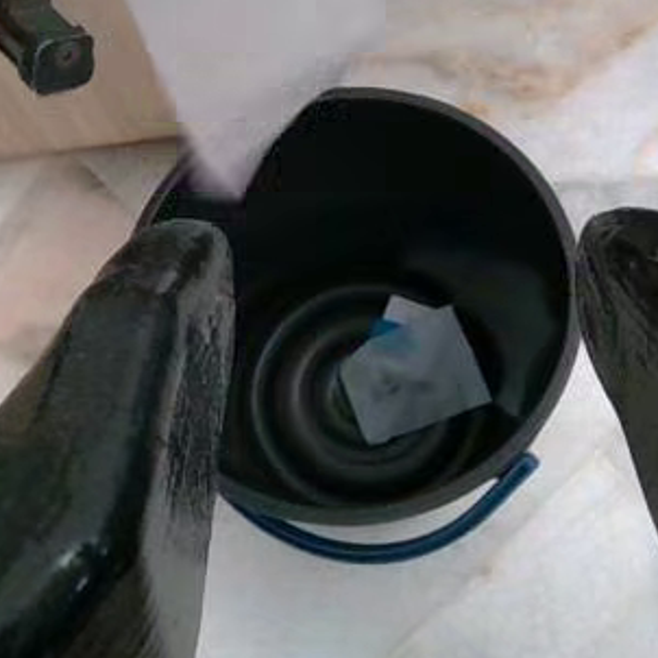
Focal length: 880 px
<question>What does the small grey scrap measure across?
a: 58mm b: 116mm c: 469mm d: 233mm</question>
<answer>b: 116mm</answer>
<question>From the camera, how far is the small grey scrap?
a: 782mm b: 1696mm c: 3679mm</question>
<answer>a: 782mm</answer>
